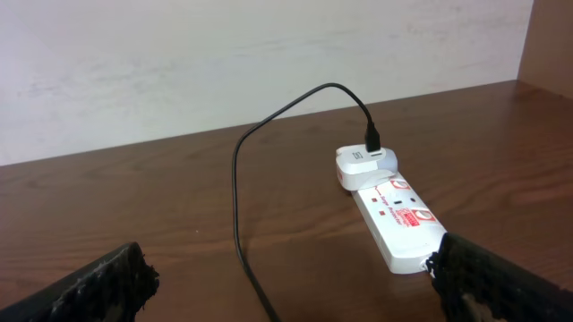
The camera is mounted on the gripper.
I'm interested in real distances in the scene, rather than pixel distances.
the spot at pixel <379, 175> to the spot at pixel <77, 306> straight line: 12.1 in
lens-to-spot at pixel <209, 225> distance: 14.2 in
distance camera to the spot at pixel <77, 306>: 2.7 in
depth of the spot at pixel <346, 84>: 23.6 in
